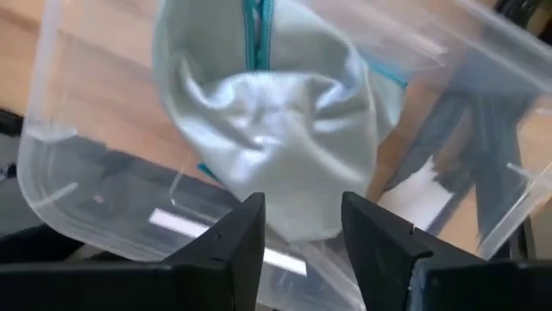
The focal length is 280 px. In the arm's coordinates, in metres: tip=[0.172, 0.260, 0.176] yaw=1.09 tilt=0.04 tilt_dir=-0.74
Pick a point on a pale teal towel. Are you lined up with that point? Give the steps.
Pale teal towel: pixel (266, 130)
Going straight down, the gripper lands at: (298, 133)
Error right in the image ~ -0.022 m
Error up in the image ~ 0.002 m
Image right, in the arm's axes = (cos(yaw), sin(yaw)) = (cos(1.09), sin(1.09)) = (0.462, 0.887)
Image up, in the arm's axes = (-sin(yaw), cos(yaw)) = (-0.887, 0.462)
Move = error right * image right + error up * image up = -0.022 * (0.462, 0.887) + 0.002 * (-0.887, 0.462) = (-0.012, -0.019) m
Goal = tip + move = (0.172, 0.260) + (-0.012, -0.019) = (0.160, 0.241) m
Distance to move = sqrt((-0.012)**2 + (-0.019)**2) = 0.022 m
Lined up (within 0.02 m)? 0.022 >= 0.02, so no
